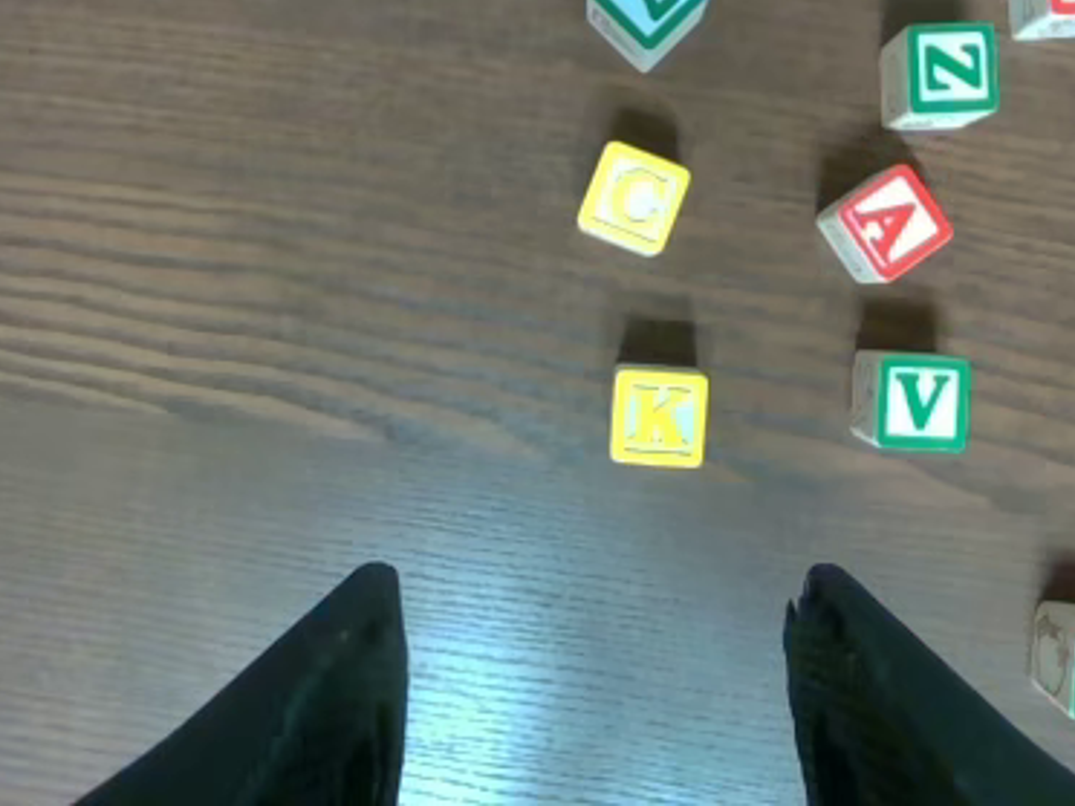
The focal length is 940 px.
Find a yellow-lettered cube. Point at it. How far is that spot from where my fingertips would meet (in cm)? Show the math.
Where the fingertips would meet: at (580, 619), depth ≈ 9.5 cm
Yellow-lettered cube: at (637, 186), depth ≈ 30.7 cm
Ahead = object depth − fingertip depth = 30.7 − 9.5 = 21.2 cm
Right of the fingertips ≈ 1.6 cm
Down from the fingertips ≈ -6.7 cm
Total distance = √(ahead² + right² + down²) = √(21.2² + 1.6² + (-6.7)²) = 22.3 cm
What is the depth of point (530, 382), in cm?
33.6
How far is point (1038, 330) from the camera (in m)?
0.337
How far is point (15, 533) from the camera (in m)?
0.335
